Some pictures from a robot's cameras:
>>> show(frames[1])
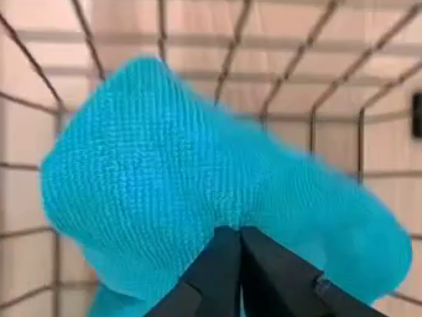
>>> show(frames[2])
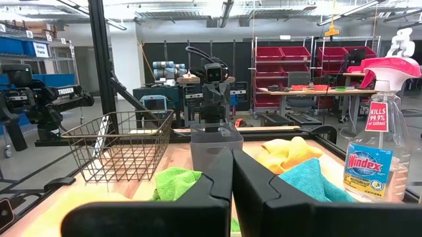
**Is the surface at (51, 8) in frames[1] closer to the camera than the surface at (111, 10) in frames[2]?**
Yes.

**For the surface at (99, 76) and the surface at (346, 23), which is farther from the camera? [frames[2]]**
surface at (346, 23)

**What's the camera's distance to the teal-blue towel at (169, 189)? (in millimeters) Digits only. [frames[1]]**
117

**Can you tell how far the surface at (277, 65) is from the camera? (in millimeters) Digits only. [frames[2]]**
3977

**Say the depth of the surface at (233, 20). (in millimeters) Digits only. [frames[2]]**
4700

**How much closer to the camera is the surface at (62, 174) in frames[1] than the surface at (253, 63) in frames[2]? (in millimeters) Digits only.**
3849

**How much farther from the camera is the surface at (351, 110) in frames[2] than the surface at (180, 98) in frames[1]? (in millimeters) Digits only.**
3268

